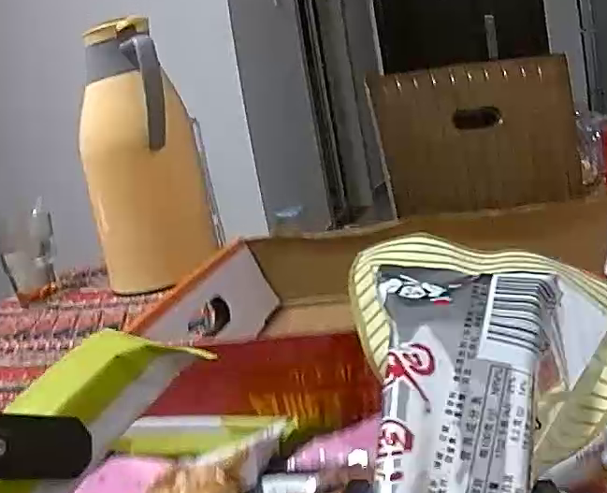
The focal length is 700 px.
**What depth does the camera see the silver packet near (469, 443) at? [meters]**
0.126 m

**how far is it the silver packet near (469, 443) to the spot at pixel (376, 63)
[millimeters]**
4990 mm

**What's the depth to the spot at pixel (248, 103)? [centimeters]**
305.2 cm

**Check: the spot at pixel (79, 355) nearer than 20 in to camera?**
yes

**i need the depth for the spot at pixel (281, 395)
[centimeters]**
38.6 cm

